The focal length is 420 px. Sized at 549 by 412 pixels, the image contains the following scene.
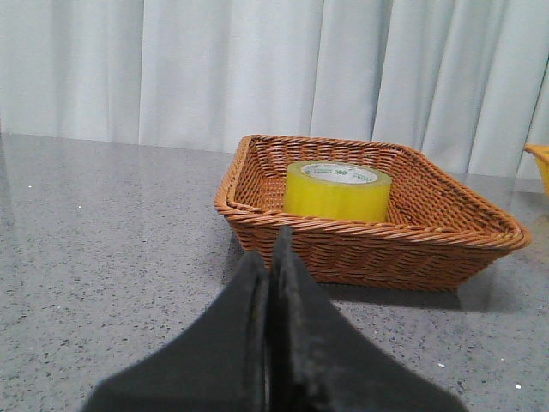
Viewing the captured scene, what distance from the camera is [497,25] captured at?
2.429 feet

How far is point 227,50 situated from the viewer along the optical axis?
0.738 meters

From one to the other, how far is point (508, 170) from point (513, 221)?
535 millimetres

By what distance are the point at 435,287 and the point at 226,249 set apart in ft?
0.609

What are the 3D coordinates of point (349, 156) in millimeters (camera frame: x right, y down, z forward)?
(108, -44, 613)

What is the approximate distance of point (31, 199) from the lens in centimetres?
48.0

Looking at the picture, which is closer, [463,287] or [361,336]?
[361,336]

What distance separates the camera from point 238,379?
6.0cm

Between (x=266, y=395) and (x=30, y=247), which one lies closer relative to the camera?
(x=266, y=395)

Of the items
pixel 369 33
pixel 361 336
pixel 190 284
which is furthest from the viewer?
pixel 369 33

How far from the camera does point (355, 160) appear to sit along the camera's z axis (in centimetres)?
61.4

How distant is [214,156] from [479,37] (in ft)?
1.678

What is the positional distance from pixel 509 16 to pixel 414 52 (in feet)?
0.556

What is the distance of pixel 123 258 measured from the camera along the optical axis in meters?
0.361

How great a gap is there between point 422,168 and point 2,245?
1.476ft

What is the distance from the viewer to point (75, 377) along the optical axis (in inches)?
9.02

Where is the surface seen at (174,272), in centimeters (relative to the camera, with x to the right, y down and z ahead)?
(-8.3, 7.0, 34.6)

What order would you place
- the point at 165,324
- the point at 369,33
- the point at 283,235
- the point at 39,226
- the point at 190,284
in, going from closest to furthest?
the point at 283,235 → the point at 165,324 → the point at 190,284 → the point at 39,226 → the point at 369,33

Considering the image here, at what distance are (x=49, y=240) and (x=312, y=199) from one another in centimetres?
24.5

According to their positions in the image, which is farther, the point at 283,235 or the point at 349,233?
the point at 349,233

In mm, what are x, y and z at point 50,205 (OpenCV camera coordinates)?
(-248, 20, 467)

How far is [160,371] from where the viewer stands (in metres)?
0.061

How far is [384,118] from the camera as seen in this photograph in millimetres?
766
